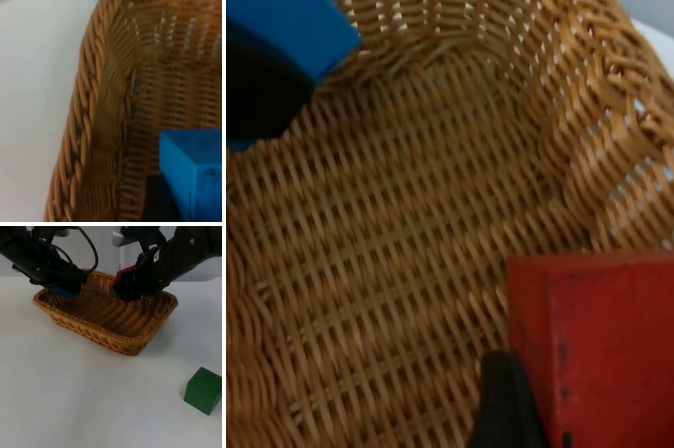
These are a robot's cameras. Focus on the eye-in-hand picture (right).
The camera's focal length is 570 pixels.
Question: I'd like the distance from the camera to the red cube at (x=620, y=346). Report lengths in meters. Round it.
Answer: 0.08

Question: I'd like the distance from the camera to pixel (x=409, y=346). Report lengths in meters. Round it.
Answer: 0.21

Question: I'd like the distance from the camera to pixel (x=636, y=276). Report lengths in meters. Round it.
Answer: 0.09

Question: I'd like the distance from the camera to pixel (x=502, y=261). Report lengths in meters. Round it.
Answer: 0.23

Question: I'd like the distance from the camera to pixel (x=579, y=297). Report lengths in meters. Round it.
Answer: 0.08

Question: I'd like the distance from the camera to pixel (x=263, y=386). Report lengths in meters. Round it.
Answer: 0.19

